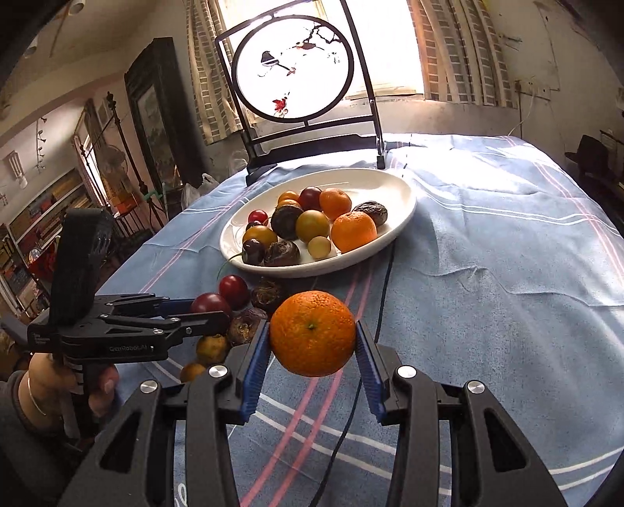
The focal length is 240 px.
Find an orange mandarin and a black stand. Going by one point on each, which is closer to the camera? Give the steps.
Orange mandarin: at (312, 334), depth: about 10.7 cm
Black stand: at (295, 66), depth: about 42.0 cm
Depths: 10.7 < 42.0
Closer: orange mandarin
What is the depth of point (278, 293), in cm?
21.3
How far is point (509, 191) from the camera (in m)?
0.274
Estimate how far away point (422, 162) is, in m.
0.433
